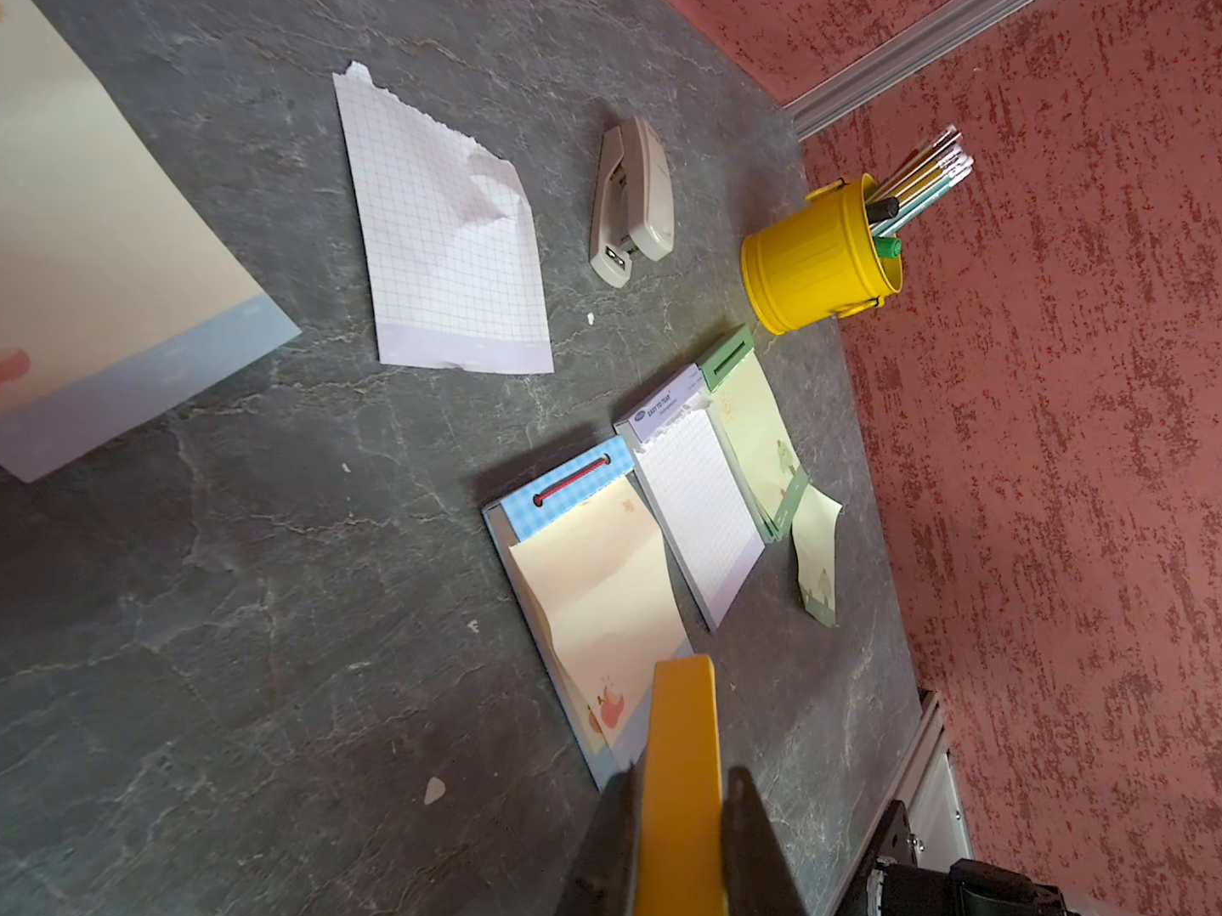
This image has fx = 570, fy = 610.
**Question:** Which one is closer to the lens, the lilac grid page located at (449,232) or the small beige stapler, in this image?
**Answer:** The lilac grid page.

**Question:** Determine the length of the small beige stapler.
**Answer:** 9.2 cm.

